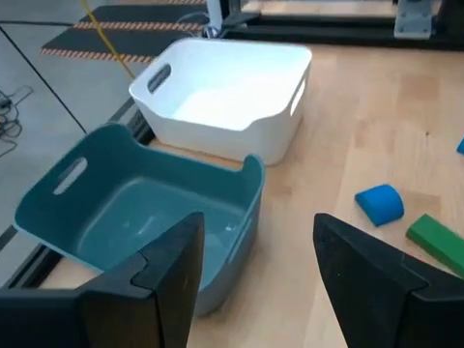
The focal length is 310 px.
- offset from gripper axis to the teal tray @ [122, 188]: 13.9 cm left; 8.4 cm down
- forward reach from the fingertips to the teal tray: 24.6 cm
